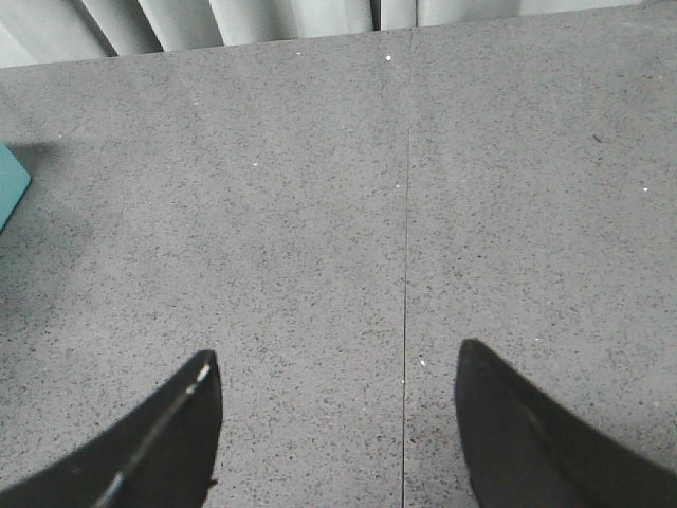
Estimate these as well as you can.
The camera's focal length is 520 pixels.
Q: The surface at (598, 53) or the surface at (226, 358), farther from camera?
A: the surface at (598, 53)
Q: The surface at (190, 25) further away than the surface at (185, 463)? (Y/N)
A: Y
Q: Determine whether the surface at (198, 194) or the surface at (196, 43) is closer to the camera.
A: the surface at (198, 194)
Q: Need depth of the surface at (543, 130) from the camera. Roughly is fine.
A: 49 cm
